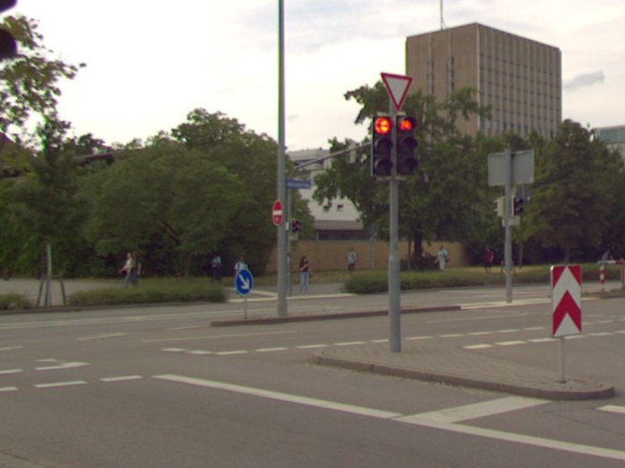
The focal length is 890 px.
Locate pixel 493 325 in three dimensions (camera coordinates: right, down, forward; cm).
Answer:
(380, 188, 1839)

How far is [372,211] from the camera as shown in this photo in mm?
57128

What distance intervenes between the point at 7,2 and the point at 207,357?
28.3 ft

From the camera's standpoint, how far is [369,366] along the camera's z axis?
1115cm

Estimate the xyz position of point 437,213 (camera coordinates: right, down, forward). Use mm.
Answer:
(7092, -1108, 49896)

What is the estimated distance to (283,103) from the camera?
21920 millimetres

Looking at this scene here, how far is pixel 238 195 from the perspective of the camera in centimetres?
4059

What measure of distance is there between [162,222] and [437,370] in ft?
111

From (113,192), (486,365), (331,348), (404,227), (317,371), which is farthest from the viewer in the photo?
(404,227)

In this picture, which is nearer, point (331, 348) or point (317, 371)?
point (317, 371)

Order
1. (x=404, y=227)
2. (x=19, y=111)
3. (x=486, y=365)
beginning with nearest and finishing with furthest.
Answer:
(x=486, y=365)
(x=404, y=227)
(x=19, y=111)

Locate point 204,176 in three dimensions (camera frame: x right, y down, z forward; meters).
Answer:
(-4.49, -2.47, 40.03)

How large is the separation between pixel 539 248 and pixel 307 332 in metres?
57.1

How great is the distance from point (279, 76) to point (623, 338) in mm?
10783

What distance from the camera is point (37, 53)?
59.5 m

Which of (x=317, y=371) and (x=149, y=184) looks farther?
(x=149, y=184)

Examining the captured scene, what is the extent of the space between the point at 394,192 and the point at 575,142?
2120 centimetres

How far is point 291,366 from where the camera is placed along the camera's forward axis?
11.9 m

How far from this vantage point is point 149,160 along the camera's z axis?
42.1 meters

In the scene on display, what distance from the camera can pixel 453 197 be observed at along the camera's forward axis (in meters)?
50.2

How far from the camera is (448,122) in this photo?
54.9 m

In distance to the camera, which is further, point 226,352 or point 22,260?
point 22,260

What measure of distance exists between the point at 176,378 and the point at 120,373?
1.12 meters
